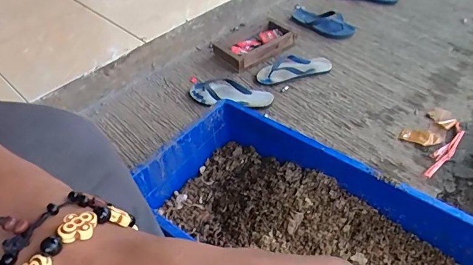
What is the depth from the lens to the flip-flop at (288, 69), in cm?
123.2
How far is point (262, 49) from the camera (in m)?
1.284
